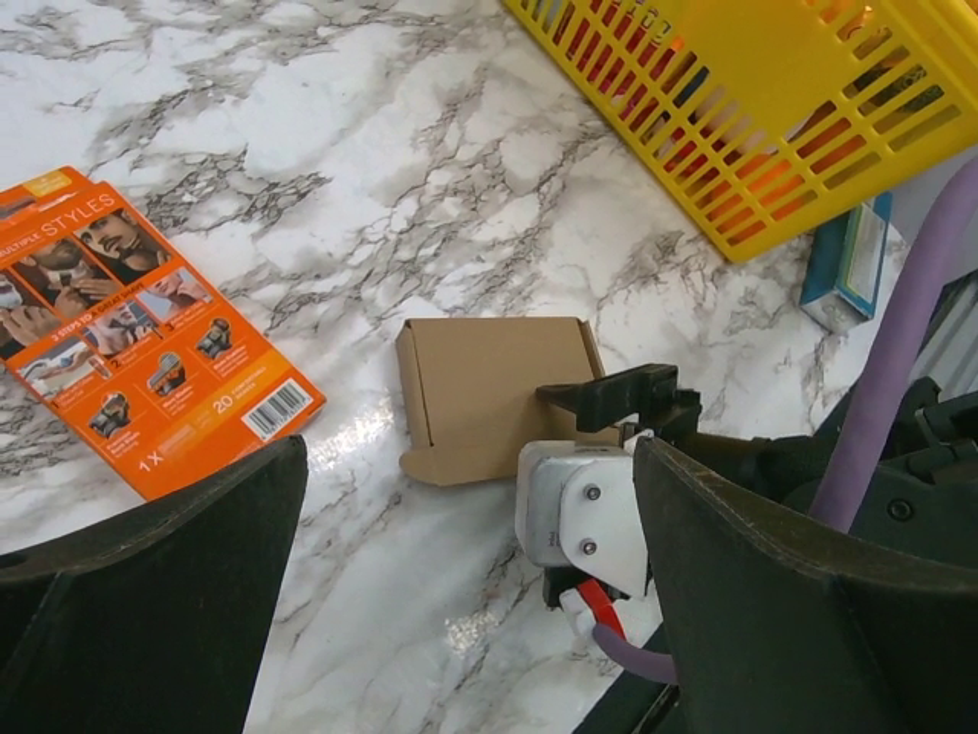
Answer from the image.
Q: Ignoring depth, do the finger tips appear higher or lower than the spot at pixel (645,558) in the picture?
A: Higher
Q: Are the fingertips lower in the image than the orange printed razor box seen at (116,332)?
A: Yes
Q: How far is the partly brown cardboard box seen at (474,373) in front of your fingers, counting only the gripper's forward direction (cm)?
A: About 15.9 cm
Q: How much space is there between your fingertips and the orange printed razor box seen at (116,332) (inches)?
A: About 9.7 in
